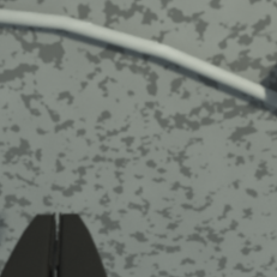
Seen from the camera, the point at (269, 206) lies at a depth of 186 mm.
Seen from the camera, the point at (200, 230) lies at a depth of 194 mm.
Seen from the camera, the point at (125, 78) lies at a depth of 156 mm.
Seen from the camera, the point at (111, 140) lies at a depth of 170 mm.
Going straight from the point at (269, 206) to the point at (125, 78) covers 71 mm.
